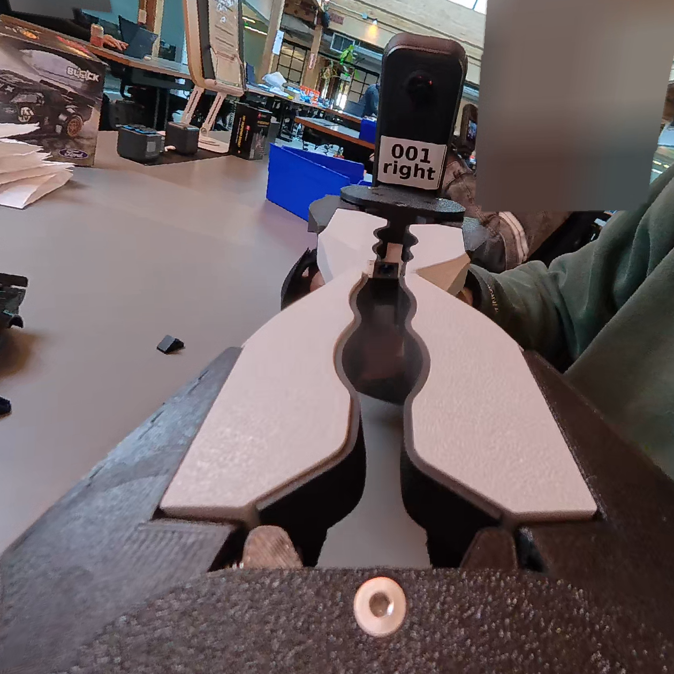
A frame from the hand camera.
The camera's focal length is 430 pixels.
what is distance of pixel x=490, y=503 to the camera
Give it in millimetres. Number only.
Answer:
64
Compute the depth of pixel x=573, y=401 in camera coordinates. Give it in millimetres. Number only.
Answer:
78
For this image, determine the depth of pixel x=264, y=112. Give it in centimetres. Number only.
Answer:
115.7
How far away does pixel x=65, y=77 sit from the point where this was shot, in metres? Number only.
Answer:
0.553
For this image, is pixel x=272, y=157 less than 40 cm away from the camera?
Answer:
no
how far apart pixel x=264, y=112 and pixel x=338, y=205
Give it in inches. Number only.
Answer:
43.0
